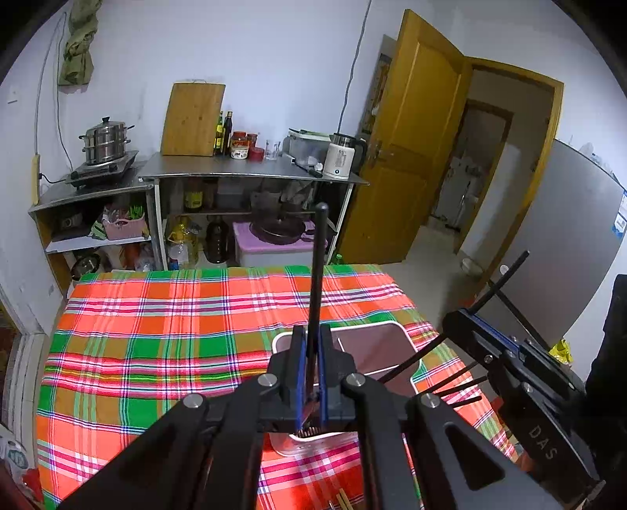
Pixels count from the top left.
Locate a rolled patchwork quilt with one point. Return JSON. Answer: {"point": null}
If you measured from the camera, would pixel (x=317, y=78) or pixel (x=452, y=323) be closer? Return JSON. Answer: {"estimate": "pixel (x=452, y=323)"}
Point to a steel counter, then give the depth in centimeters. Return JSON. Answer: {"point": [251, 169], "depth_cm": 107}
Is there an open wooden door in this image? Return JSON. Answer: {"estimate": true}
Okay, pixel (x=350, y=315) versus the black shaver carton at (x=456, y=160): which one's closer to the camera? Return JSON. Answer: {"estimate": null}
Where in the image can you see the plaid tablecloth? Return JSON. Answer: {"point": [157, 337]}
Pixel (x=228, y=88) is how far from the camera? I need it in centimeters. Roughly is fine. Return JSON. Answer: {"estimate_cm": 103}
